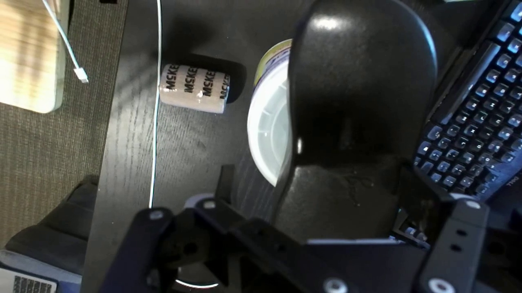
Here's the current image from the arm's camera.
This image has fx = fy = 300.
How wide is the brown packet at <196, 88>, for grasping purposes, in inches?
About 2.0 in
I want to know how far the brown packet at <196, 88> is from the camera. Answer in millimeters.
About 351 mm
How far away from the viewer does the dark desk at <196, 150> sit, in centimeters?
About 43.6 cm
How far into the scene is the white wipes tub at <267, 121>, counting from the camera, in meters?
About 0.189 m
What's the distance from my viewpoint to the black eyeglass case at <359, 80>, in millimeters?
About 141 mm
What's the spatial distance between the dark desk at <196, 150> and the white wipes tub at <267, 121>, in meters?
About 0.267 m
